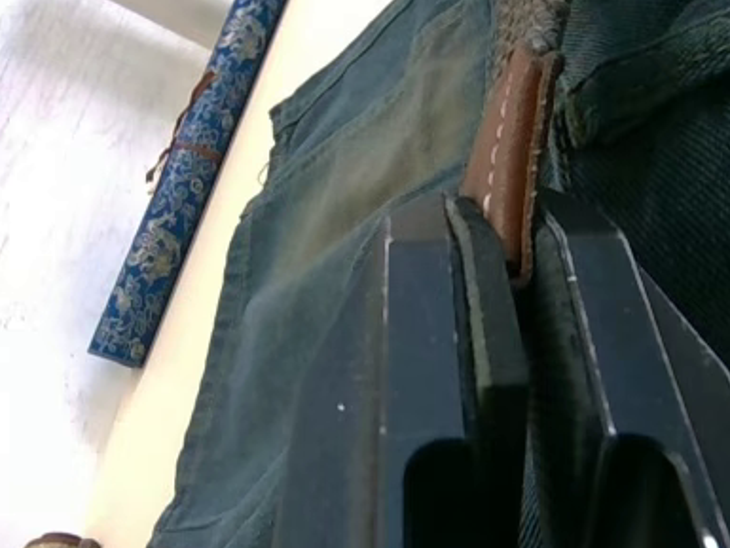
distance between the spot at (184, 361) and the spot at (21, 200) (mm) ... 255
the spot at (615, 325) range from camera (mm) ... 65
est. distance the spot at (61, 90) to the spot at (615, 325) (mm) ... 714
